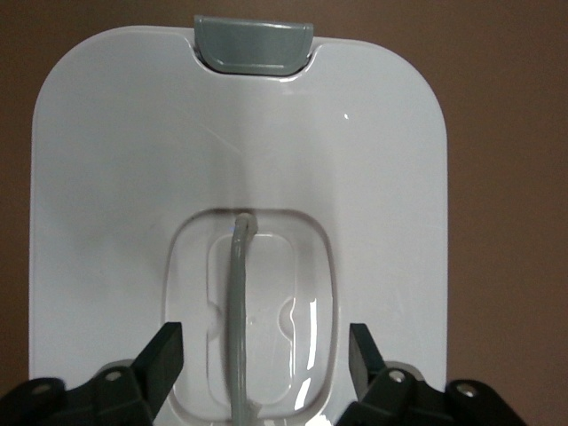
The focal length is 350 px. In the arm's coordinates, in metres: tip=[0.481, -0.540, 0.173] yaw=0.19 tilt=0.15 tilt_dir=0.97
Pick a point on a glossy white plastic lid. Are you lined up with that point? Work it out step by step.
Glossy white plastic lid: at (125, 177)
Spot straight below the gripper: (262, 327)
Error right in the picture ≈ -0.070 m
Error up in the picture ≈ 0.085 m
Picture right, in the arm's axes = (cos(yaw), sin(yaw)) = (cos(0.19), sin(0.19)) = (0.982, 0.189)
Picture up, in the arm's axes = (-sin(yaw), cos(yaw)) = (-0.189, 0.982)
Move = error right · picture right + error up · picture up = -0.070 · (0.982, 0.189) + 0.085 · (-0.189, 0.982) = (-0.085, 0.070) m
Target = tip + move = (0.481, -0.540) + (-0.085, 0.070) = (0.396, -0.470) m
Length of the move = √((-0.085)² + 0.070²) = 0.110 m
Lined up (within 0.02 m)? 0.110 ≥ 0.02, so no
